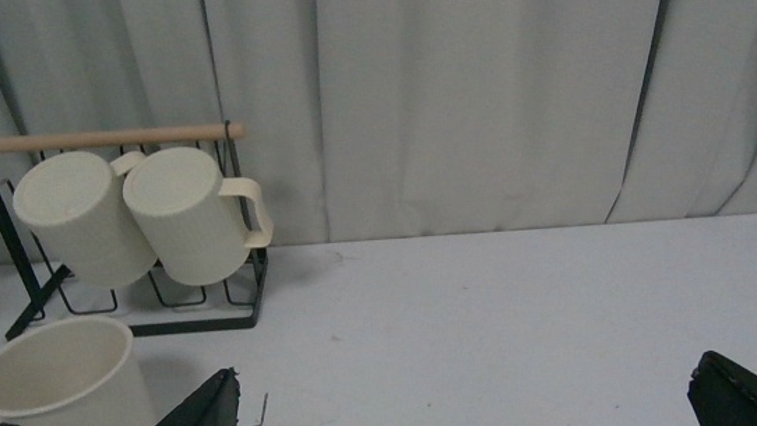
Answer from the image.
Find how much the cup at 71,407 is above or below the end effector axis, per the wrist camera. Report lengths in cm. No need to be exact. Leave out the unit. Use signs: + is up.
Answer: -18
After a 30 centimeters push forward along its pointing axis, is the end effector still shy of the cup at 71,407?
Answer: No
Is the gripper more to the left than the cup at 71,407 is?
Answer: No
